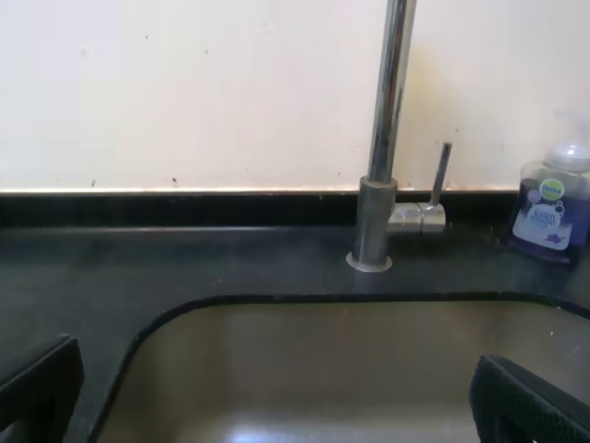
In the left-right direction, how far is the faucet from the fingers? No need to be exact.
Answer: right by 10 centimeters
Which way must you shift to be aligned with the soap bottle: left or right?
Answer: right
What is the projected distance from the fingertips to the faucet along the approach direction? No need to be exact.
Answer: 29 centimeters
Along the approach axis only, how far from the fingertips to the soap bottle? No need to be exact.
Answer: 32 centimeters
